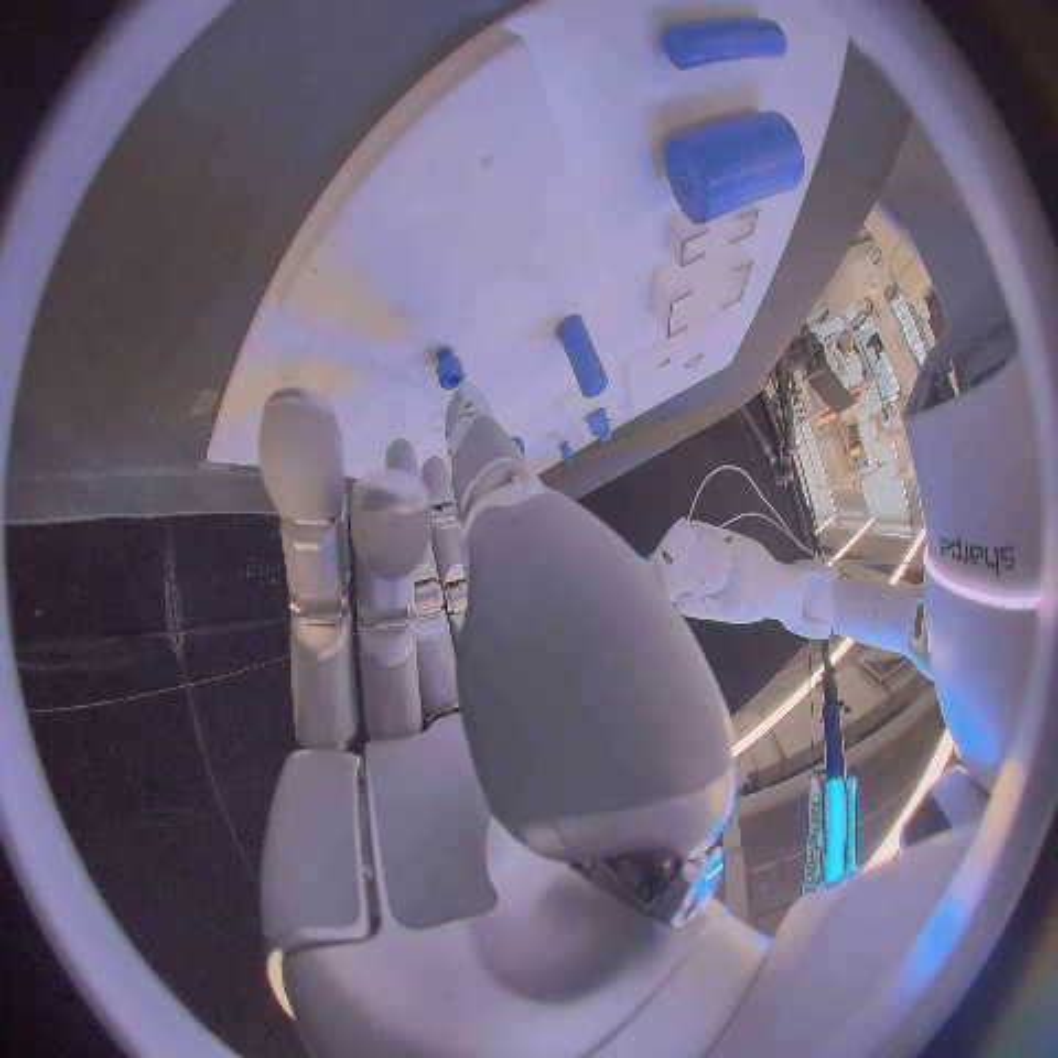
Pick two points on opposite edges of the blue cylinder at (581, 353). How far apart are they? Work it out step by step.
Real size ≈ 4.3 cm
Edge pixels: (567, 318), (598, 395)
Size in pixels = sqrt((598 - 567)^2 + (395 - 318)^2) = 83 px
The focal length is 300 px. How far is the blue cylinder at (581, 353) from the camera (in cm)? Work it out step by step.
Depth = focal length * real size / size in pixels = 300 * 4.3 / 83 = 15.5 cm
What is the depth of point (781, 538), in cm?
63.5
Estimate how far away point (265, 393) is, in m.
0.123
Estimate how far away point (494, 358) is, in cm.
18.0
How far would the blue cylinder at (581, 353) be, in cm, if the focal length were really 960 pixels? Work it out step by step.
Depth = focal length * real size / size in pixels = 960 * 4.3 / 83 = 49.7 cm
